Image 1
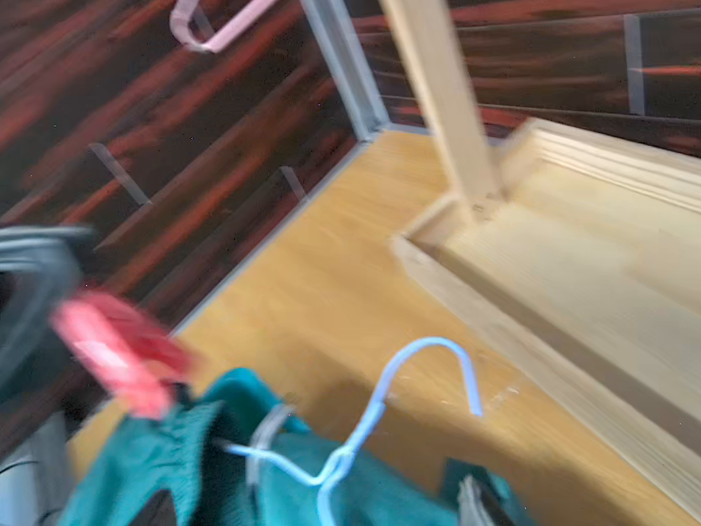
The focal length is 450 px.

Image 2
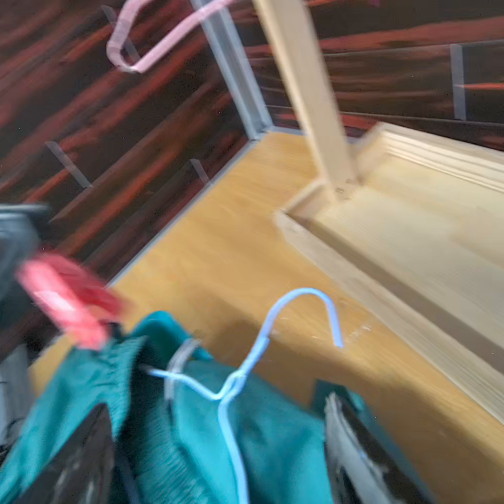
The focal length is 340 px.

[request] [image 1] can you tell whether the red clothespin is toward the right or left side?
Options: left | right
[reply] left
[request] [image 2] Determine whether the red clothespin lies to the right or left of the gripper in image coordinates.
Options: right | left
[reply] left
